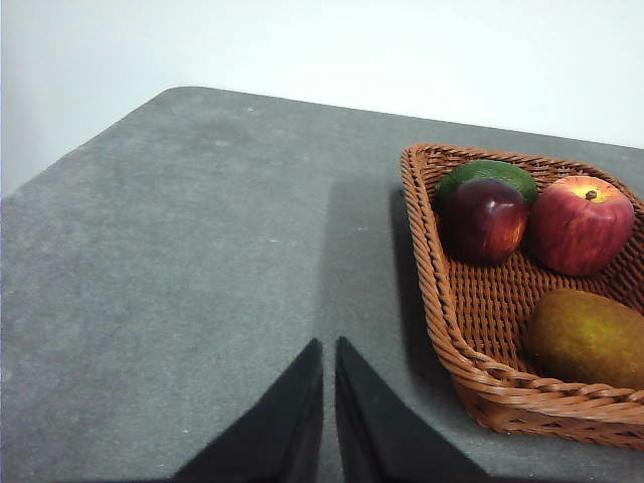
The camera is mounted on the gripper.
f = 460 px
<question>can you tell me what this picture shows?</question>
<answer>a wicker basket with a few pieces of fruit in it sits on a mostly empty grey tabletop, with dark gripper fingers poking in at the bottom.</answer>
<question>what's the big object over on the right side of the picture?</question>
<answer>it's a brown wicker basket.</answer>
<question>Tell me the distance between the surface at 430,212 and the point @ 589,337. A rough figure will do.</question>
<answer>5 inches</answer>
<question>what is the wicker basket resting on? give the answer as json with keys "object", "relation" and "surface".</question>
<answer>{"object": "wicker basket", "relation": "on", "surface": "grey table"}</answer>
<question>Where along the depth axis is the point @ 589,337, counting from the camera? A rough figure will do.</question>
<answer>10 inches</answer>
